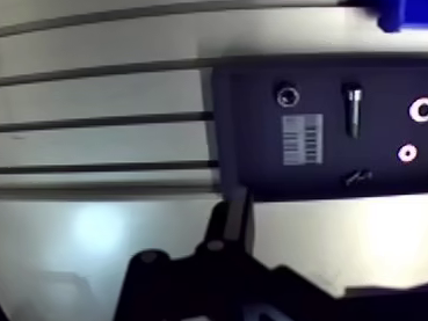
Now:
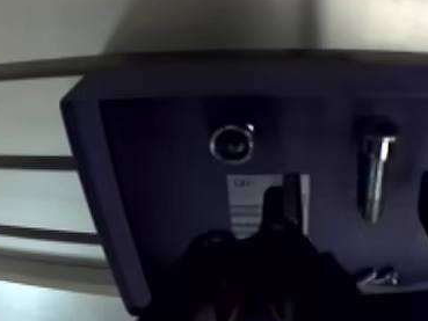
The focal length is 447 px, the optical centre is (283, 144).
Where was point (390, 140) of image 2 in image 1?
[359, 92]
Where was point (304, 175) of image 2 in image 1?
[319, 114]
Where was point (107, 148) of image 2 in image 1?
[230, 99]
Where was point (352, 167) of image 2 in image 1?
[343, 109]
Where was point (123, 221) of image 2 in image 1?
[232, 139]
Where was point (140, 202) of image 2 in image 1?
[237, 133]
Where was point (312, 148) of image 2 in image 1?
[323, 100]
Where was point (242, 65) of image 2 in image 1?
[291, 60]
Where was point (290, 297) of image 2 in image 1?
on the gripper
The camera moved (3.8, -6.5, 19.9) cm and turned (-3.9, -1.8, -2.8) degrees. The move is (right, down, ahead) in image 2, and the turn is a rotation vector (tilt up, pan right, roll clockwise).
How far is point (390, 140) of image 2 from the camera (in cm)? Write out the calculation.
Match in image 1: (359, 92)
Lens distortion: small
Corrected for the turn = (359, 92) rotated by (3.9, 1.8, 2.8) degrees = (378, 65)
Parallax in y = 65 − 140 = -75 px
Pixels from centre = 65 − 144 = -79 px
Depth = (focal length × move down − pixels from centre × move ahead) ÷ parallax = (447 × (-6.5) − (-79) × 19.9) ÷ (-75) = (-2905.5 − (-1572.1)) ÷ (-75) = -1333.4 ÷ (-75) = 17.8 cm
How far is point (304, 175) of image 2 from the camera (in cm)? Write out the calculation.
Match in image 1: (319, 114)
Lens distortion: small
Corrected for the turn = (319, 114) rotated by (3.9, 1.8, 2.8) degrees = (336, 85)
Parallax in y = 85 − 175 = -90 px
Pixels from centre = 85 − 144 = -59 px
Depth = (focal length × move down − pixels from centre × move ahead) ÷ parallax = (447 × (-6.5) − (-59) × 19.9) ÷ (-90) = (-2905.5 − (-1174.1)) ÷ (-90) = -1731.4 ÷ (-90) = 19.2 cm
